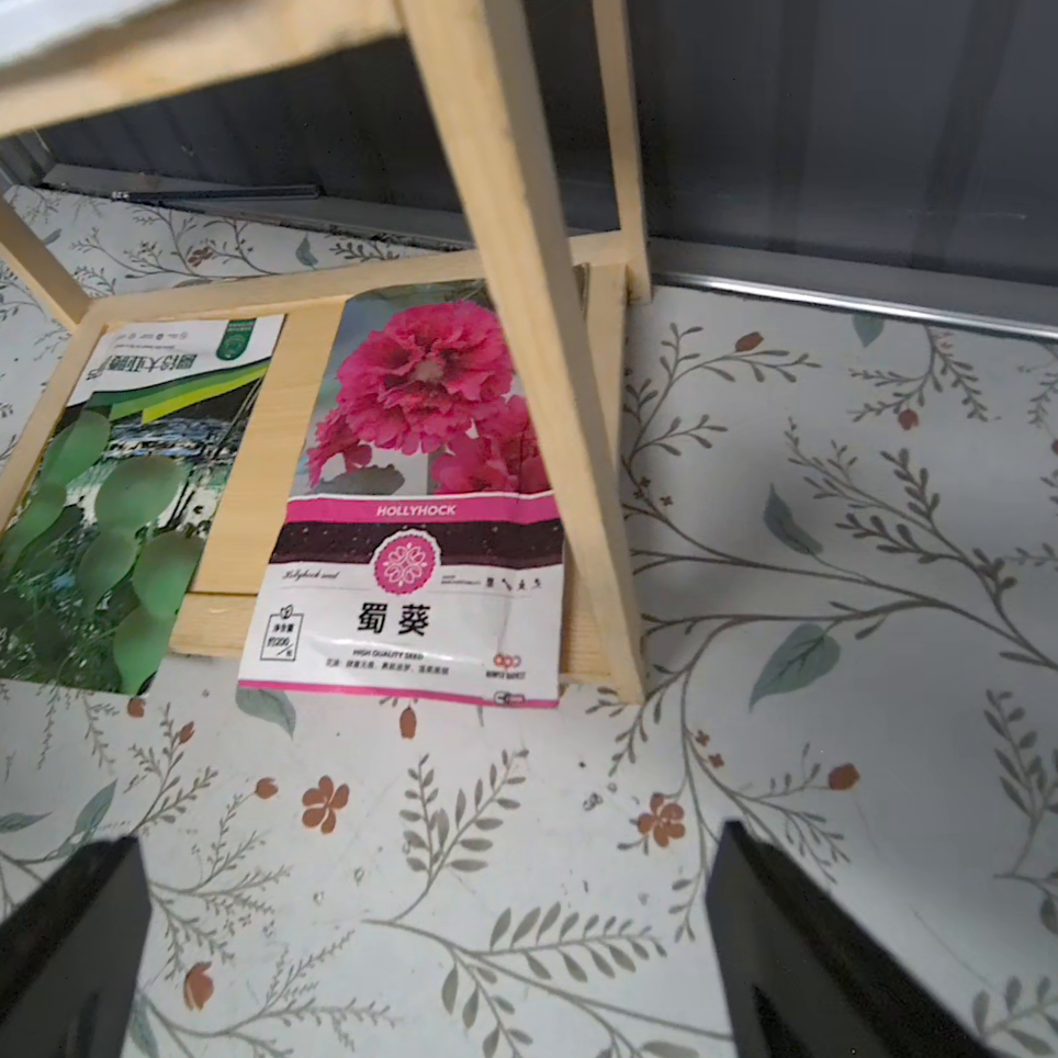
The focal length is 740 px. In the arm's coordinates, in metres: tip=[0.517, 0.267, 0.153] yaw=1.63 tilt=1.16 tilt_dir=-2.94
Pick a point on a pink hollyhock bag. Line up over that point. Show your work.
Pink hollyhock bag: at (417, 520)
Spot straight below the gripper: (586, 993)
Offset right in the picture ≈ -0.042 m
Offset up in the picture ≈ 0.132 m
Picture right, in the arm's axes = (cos(yaw), sin(yaw)) = (cos(1.63), sin(1.63)) = (-0.059, 0.998)
Picture up, in the arm's axes = (-sin(yaw), cos(yaw)) = (-0.998, -0.059)
Move = offset right × picture right + offset up × picture up = -0.042 × (-0.059, 0.998) + 0.132 × (-0.998, -0.059) = (-0.129, -0.050) m
Target = tip + move = (0.517, 0.267) + (-0.129, -0.050) = (0.388, 0.217) m
Length of the move = √((-0.129)² + (-0.050)²) = 0.138 m
Lined up before the move (within 0.02 m)? 0.138 ≥ 0.02, so no
